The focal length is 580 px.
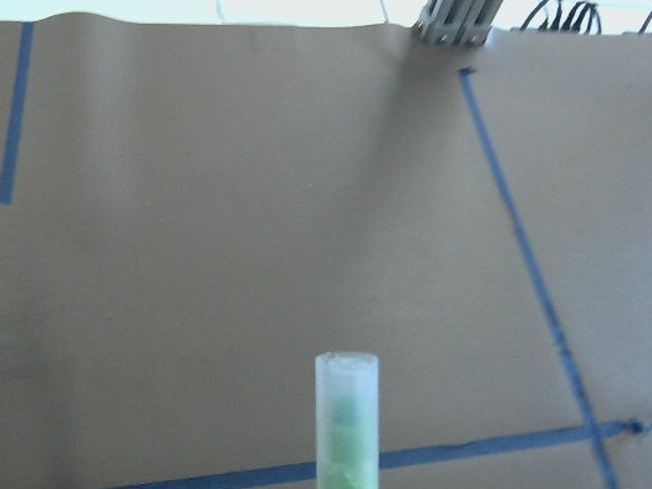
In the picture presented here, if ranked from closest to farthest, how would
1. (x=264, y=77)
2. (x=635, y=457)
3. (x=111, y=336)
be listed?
1. (x=111, y=336)
2. (x=635, y=457)
3. (x=264, y=77)

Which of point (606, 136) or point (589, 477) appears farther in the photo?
point (606, 136)

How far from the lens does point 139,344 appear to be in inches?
14.59

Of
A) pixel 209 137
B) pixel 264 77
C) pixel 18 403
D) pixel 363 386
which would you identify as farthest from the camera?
pixel 264 77

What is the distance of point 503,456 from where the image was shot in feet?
1.24

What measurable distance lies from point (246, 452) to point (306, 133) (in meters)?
0.26

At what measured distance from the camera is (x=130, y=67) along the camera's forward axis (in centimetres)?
48.0

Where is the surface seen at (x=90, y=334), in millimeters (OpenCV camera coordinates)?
(-151, 58, 368)

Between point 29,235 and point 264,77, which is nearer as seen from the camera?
point 29,235

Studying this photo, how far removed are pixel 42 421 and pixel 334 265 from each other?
0.21m

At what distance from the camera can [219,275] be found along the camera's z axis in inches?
15.90

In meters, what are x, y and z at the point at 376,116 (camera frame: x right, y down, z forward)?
(0.044, -0.111, 0.502)

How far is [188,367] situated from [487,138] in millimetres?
321

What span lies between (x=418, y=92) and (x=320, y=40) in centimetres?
10.3

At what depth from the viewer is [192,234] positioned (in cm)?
41.5

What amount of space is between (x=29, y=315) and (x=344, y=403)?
28.8 cm

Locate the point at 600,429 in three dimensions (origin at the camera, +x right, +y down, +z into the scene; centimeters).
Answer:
(18.5, 12.5, 39.8)

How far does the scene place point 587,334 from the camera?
43.4 centimetres

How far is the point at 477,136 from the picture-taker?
511 millimetres

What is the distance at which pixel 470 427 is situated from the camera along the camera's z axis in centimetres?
38.3

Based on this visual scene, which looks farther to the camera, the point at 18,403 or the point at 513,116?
the point at 513,116

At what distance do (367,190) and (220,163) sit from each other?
11.8 cm

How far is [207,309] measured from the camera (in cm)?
39.0
